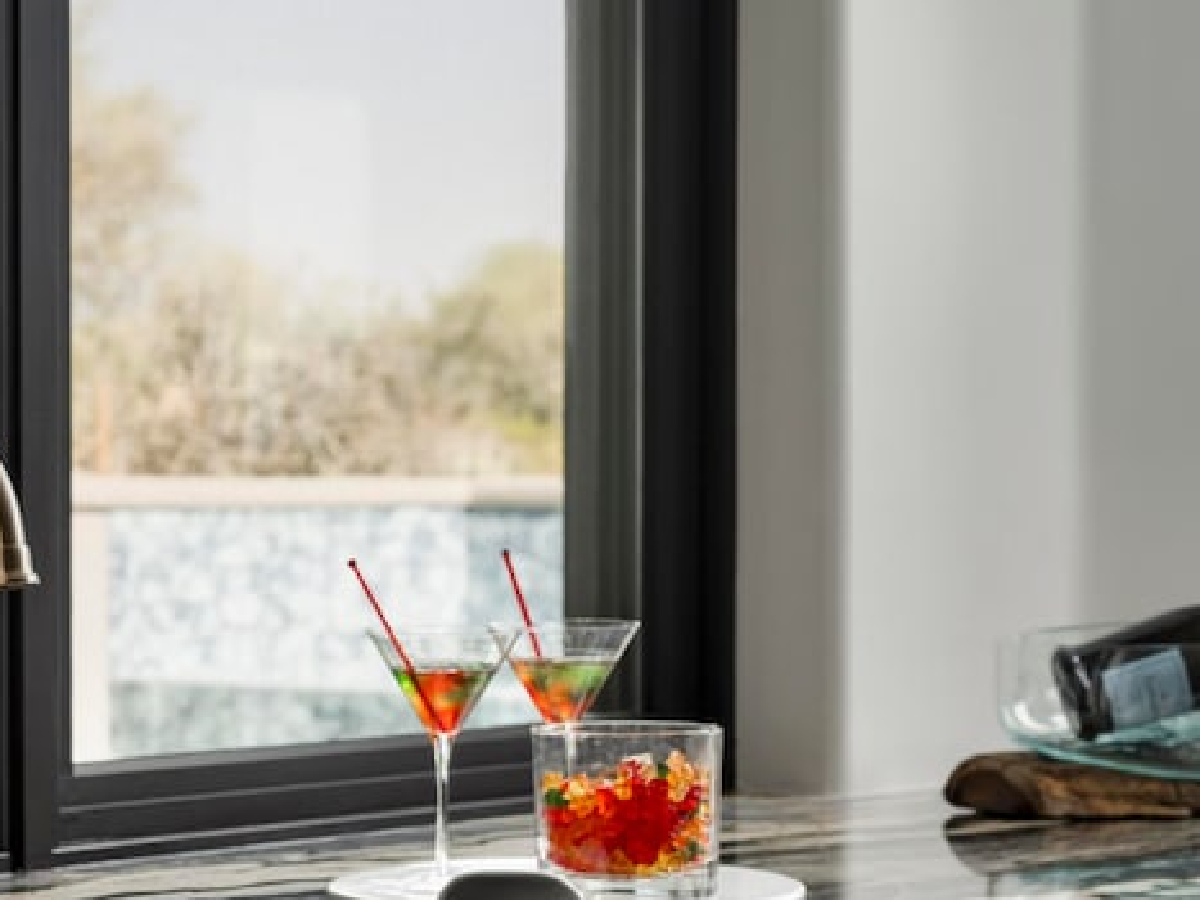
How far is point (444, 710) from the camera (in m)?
2.04
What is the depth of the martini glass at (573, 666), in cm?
209.4
